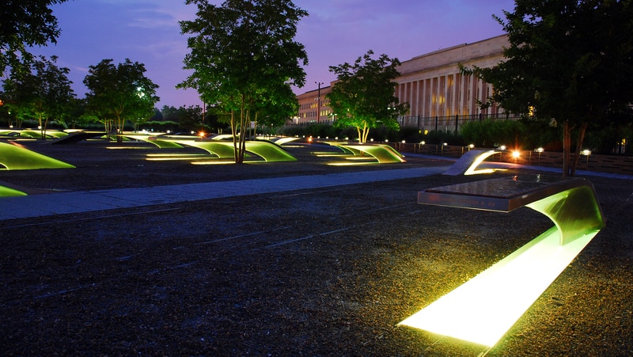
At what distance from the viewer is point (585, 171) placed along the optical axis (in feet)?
72.2

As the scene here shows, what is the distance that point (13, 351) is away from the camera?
3.24 meters

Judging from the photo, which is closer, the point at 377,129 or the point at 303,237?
the point at 303,237

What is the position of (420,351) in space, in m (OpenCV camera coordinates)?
(0.75, 1.25, 3.35)

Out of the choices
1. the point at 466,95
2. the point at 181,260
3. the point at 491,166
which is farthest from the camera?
the point at 466,95

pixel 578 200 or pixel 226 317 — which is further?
pixel 578 200

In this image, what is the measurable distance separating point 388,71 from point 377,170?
14609 millimetres

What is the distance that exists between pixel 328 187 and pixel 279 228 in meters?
5.95

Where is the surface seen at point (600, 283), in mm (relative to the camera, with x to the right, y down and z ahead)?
(3081, 1140, 5043)

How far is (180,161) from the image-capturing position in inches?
910

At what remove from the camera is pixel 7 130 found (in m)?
60.0

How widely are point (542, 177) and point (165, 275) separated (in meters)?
5.88

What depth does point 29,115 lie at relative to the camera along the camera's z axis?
45750 millimetres

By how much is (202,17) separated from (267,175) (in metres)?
8.41

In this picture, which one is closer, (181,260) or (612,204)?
(181,260)

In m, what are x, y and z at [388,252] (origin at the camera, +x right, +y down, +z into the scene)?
(0.97, 0.99, 6.22)

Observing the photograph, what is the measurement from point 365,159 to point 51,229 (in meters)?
22.4

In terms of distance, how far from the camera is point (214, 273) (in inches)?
202

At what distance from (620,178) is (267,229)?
16.9 metres

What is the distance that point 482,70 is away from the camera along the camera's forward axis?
1359cm

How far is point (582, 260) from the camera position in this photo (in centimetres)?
597

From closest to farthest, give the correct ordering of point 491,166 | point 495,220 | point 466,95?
point 495,220, point 491,166, point 466,95

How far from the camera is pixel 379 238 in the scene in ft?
23.1
